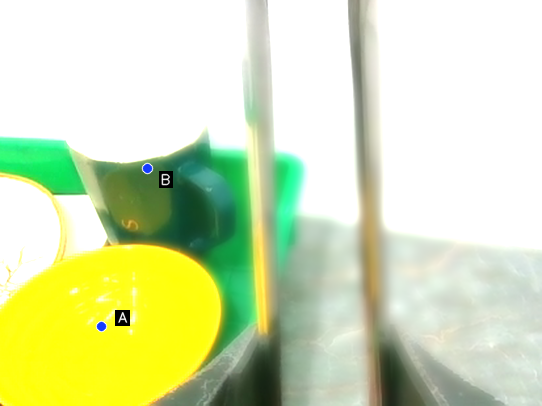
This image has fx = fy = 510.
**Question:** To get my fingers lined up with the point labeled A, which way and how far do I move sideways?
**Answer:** Probably 13.7 centimeters to the left.

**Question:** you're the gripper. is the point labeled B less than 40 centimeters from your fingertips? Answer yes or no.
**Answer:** yes

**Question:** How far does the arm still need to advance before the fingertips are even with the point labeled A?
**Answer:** 9.1 centimeters from the fingertips.

